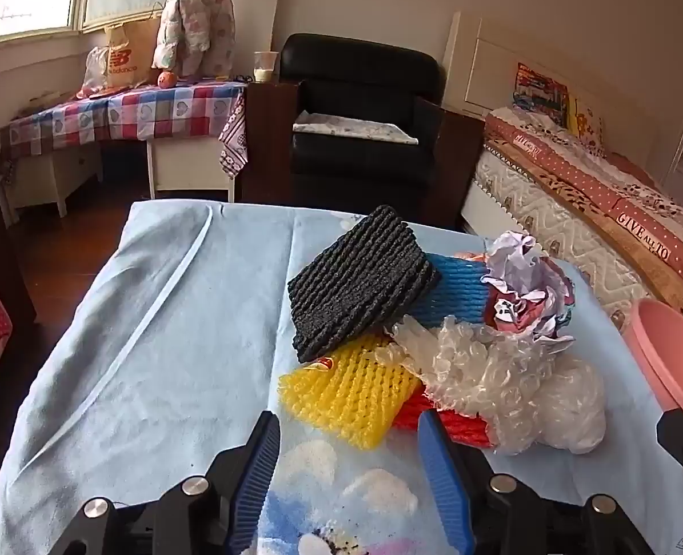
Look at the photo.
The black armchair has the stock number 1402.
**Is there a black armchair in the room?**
Yes, there is a black armchair in the background.

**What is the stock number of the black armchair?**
1402

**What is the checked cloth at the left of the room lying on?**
A white table

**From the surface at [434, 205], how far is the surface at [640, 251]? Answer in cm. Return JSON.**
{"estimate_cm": 91.8}

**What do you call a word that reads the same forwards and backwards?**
A palindrome

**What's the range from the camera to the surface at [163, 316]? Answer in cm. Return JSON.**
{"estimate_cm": 23.5}

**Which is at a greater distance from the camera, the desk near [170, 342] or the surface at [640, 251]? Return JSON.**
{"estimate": "surface at [640, 251]"}

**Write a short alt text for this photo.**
Gripper facing a pile of packaging scraps

